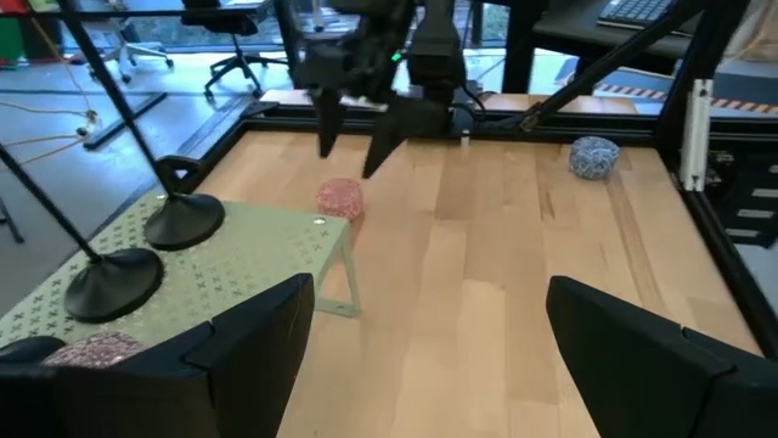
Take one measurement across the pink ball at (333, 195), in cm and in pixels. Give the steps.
Physical span ≈ 6.3 cm
Edges: (317, 191), (362, 203)
Apparent span = √((362 − 317)² + (203 − 191)²) = 47 px
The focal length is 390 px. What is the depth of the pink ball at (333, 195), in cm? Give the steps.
Distance = focal length × physical span / apparent span = 390 × 6.3 / 47 = 52.3 cm
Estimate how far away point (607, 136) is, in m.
0.636
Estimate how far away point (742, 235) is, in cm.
68.7
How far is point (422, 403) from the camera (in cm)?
35.9
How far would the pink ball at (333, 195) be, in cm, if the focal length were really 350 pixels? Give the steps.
Distance = focal length × physical span / apparent span = 350 × 6.3 / 47 = 46.9 cm
